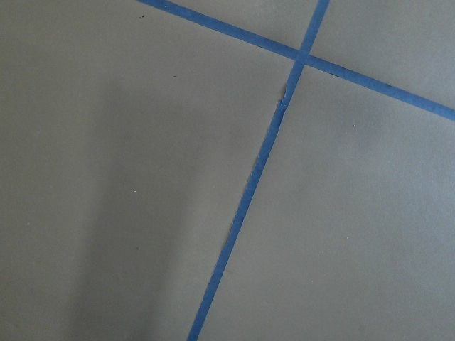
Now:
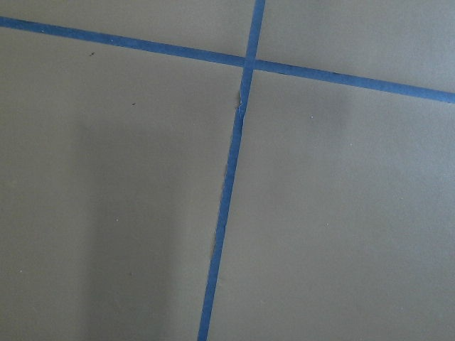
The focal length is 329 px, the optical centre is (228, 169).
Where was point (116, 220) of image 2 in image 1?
[134, 191]
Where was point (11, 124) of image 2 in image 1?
[46, 73]
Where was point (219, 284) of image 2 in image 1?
[225, 276]
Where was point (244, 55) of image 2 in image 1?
[298, 47]
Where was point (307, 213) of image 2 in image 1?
[329, 222]
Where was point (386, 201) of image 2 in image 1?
[412, 226]
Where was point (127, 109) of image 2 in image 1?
[167, 81]
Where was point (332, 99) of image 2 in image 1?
[379, 111]
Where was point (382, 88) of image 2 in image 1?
[432, 110]
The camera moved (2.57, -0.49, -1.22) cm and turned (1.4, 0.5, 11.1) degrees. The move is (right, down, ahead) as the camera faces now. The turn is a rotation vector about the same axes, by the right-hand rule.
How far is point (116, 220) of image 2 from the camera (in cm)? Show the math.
Same point in image 1: (134, 191)
Lens distortion: small
Corrected for the turn = (134, 191) rotated by (-1.4, -0.5, -11.1) degrees = (137, 217)
Disparity in x = 137 - 116 = 21 px
Pixels from centre = 137 - 228 = -91 px
Depth = (focal length * move right - pixels from centre * move ahead) / disparity = (329 * 2.57 - (-91) * (-1.22)) / 21 = (845.53 - 111.02) / 21 = 734.51 / 21 = 35.0 cm
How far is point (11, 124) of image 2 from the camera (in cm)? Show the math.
Same point in image 1: (46, 73)
Lens distortion: small
Corrected for the turn = (46, 73) rotated by (-1.4, -0.5, -11.1) degrees = (29, 118)
Disparity in x = 29 - 11 = 18 px
Pixels from centre = 29 - 228 = -199 px
Depth = (focal length * move right - pixels from centre * move ahead) / disparity = (329 * 2.57 - (-199) * (-1.22)) / 18 = (845.53 - 242.78) / 18 = 602.75 / 18 = 33.5 cm
